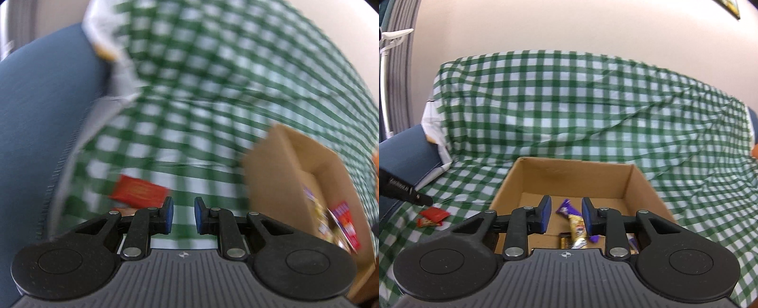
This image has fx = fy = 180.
What distance is the green checked cloth at (568, 106) from the camera at? Roughly is fine.
Somewhere near 0.60 m.
Which has the lower depth value, the yellow bar at (576, 225) or the point at (457, 33)?
The nearer one is the yellow bar at (576, 225).
depth from camera for the open cardboard box at (572, 164)
Roughly is fine.
Around 0.40 m.
Range to the dark bar at (567, 241)? Roughly is fine.
About 0.29 m from the camera.
Seen from the camera, which is farther off, the point at (539, 73) or the red packet at (434, 213)?
Looks like the point at (539, 73).
Checking: how far is the purple wrapper at (567, 208) from my camera right now? Roughly is fine.
0.36 m or so.
Which one is closer up, the point at (429, 230) or the point at (502, 95)?
The point at (429, 230) is the nearer one.
